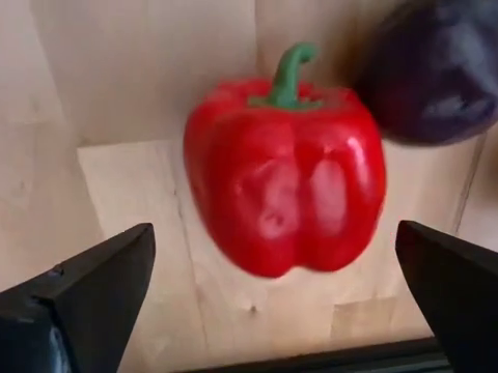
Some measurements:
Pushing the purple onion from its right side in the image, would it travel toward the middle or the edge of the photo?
The middle.
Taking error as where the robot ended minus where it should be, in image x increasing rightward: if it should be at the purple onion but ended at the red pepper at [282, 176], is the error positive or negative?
Negative.
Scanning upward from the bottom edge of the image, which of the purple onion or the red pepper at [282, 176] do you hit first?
The red pepper.
